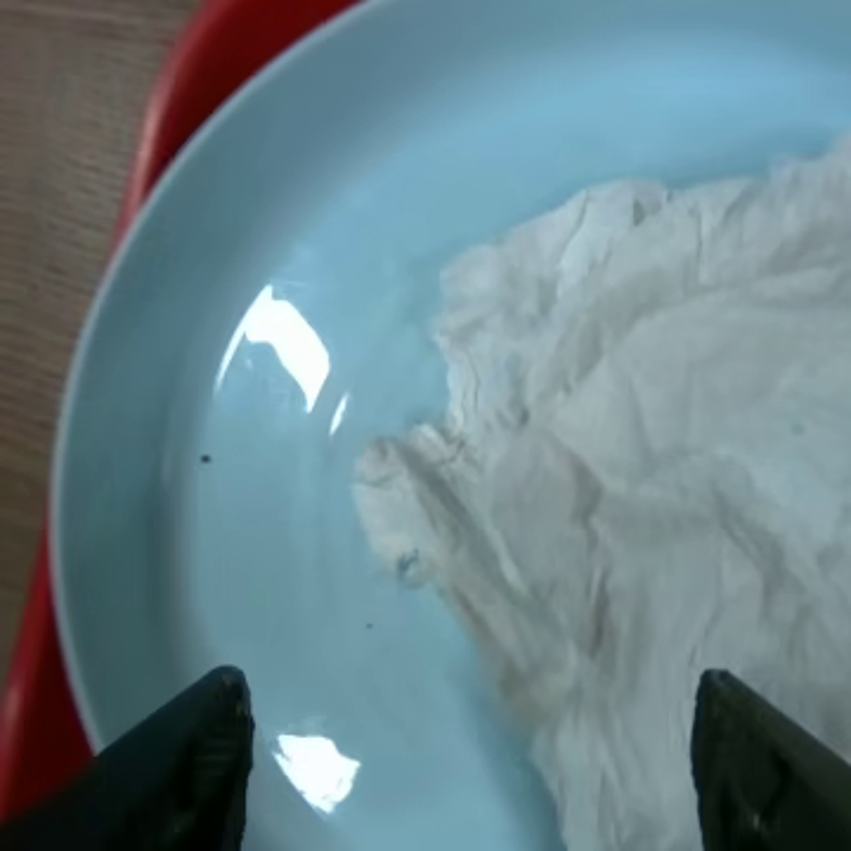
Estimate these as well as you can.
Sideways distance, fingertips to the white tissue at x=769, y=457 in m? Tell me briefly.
Just about 0.048 meters right.

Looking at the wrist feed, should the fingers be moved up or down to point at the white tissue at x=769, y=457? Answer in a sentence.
It has to go up to point at the white tissue at x=769, y=457.

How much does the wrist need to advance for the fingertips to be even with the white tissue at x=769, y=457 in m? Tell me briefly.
0.038 meters.

